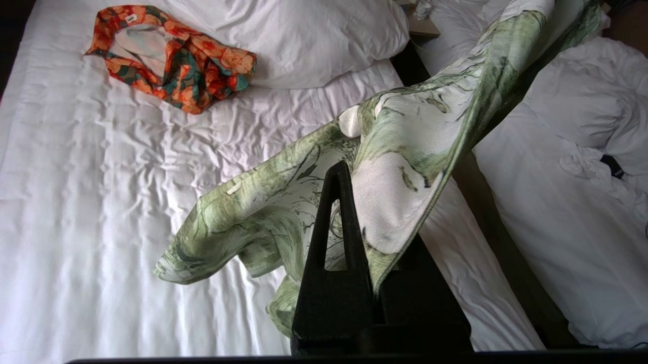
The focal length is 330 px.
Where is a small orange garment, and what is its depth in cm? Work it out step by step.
Position in the image: (163, 57)
Edges: (94, 23), (238, 91)
Size in the image = √((238 - 94)² + (91 - 23)²) = 159 px
True size ≈ 42.8 cm
Distance = focal length × true size / size in the image = 330 × 42.8 / 159 = 88.8 cm
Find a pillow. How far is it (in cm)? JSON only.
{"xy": [316, 39], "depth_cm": 98.0}
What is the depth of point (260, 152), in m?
0.879
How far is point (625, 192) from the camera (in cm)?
116.5
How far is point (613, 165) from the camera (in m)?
1.247
